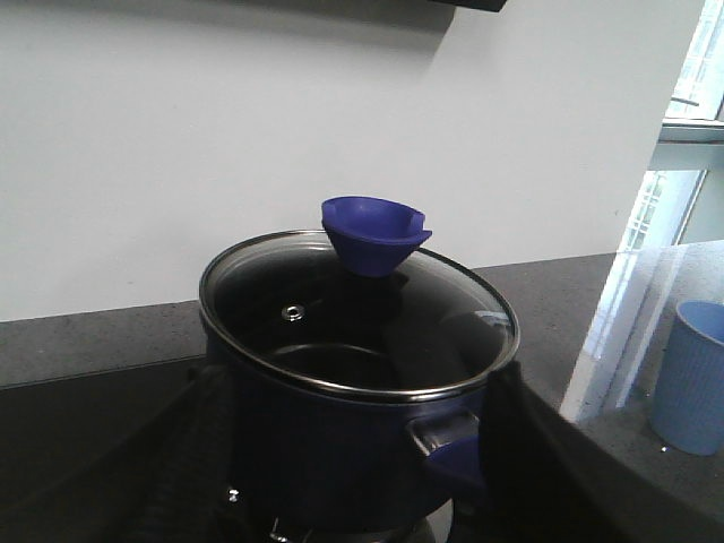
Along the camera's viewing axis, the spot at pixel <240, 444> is 26.8 centimetres out.
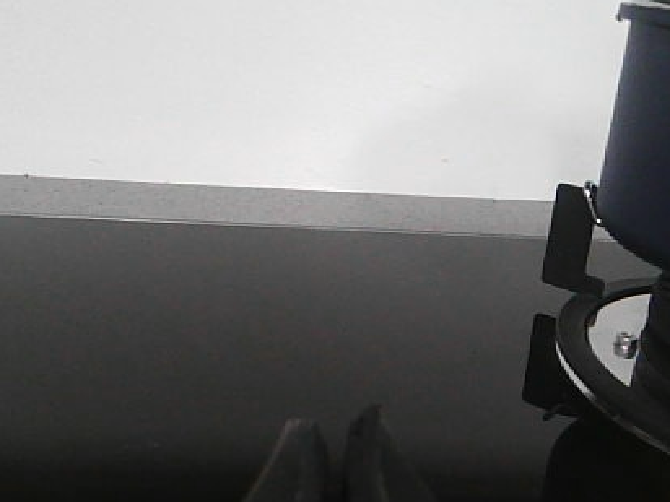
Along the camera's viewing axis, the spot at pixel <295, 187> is 56.9 centimetres out.
